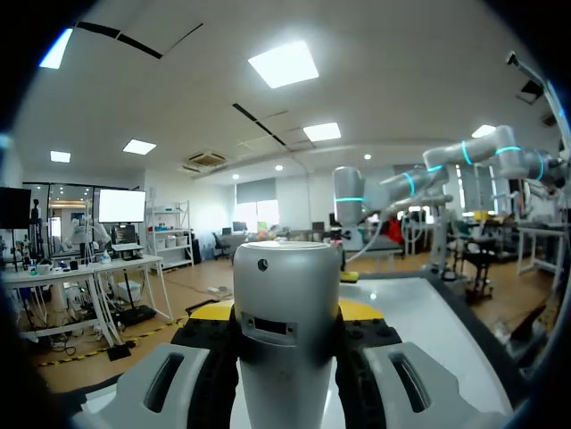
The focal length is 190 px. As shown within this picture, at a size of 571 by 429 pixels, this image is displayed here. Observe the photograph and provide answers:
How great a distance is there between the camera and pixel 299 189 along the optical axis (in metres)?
5.601

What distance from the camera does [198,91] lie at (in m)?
1.701

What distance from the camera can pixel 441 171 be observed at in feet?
1.924

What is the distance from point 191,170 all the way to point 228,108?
2832 millimetres

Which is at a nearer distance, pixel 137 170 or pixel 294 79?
pixel 294 79

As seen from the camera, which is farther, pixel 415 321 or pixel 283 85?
pixel 283 85

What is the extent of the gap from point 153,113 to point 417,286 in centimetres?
323.0

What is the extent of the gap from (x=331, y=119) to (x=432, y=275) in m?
2.856

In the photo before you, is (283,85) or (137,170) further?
(137,170)

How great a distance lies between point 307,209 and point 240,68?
172.65 inches

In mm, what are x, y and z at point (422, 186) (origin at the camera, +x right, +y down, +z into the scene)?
(541, -142, 627)

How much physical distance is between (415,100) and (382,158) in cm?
250.1

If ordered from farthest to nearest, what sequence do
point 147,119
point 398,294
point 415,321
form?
point 147,119 → point 398,294 → point 415,321

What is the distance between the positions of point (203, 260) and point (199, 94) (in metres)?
4.750

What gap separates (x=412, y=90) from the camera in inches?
66.04

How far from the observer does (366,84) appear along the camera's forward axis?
5.805ft

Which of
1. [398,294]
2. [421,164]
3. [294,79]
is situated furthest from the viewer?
[421,164]

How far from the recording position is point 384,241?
185.9 centimetres

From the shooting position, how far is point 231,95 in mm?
1925

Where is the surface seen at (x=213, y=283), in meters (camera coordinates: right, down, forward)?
(-1.392, 1.142, 3.129)

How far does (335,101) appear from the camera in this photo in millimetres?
2226

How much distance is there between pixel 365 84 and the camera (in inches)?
69.95

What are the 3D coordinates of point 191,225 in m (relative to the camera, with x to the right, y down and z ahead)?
(-2.894, 0.131, 5.029)
